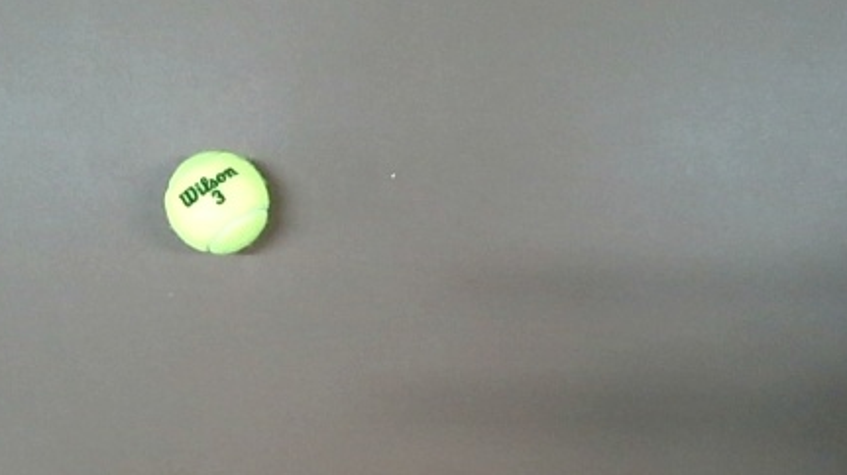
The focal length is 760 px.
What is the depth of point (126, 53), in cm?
53.0
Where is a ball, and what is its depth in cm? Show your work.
Position in the image: (213, 205)
Endpoints: (164, 203), (270, 203)
Apparent span = 270 - 164 = 106 px
Actual span ≈ 6.9 cm
Distance = focal length · actual span / apparent span = 760 · 6.9 / 106 = 49.5 cm
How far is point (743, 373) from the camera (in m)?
0.573
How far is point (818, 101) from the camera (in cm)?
53.7
